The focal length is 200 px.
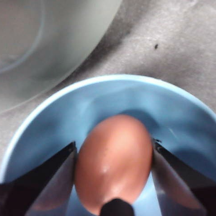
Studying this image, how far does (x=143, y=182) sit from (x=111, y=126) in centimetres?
3.4

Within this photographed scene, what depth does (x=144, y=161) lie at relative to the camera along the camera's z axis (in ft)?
0.357

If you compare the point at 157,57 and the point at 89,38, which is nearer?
the point at 89,38

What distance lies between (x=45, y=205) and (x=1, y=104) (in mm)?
67

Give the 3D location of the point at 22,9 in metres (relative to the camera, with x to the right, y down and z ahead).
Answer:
(-0.054, -0.062, 0.130)

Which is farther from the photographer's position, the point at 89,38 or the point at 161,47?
the point at 161,47

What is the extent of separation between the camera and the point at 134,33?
6.20 inches

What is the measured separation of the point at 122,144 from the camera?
0.106 meters

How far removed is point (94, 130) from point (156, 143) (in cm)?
4.0

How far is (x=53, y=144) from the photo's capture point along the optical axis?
0.126 m

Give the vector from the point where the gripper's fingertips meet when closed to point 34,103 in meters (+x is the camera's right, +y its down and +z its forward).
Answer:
(-0.062, -0.029, 0.029)

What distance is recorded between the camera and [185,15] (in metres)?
0.155

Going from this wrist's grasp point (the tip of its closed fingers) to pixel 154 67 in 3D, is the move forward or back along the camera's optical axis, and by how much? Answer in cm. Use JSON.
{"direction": "forward", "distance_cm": 2.2}

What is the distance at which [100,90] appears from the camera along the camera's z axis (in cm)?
10.7

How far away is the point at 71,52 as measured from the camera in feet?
0.349

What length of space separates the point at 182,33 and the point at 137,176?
0.113 metres

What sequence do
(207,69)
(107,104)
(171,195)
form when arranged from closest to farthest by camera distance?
(171,195), (107,104), (207,69)

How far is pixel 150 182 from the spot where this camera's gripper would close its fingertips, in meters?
0.039

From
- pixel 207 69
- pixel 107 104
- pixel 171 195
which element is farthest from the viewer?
pixel 207 69

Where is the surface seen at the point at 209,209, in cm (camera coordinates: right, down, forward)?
(3.4, 3.4, 6.7)

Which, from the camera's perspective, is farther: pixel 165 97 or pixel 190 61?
pixel 190 61

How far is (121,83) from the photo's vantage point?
10.2 cm

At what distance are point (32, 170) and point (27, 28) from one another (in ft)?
0.284

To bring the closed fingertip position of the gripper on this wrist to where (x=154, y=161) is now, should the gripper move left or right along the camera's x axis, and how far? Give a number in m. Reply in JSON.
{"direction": "right", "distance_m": 0.023}

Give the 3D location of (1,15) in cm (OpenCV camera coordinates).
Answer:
(-6.9, -6.0, 13.3)

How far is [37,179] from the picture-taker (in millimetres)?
84

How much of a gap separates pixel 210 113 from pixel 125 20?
10.2cm
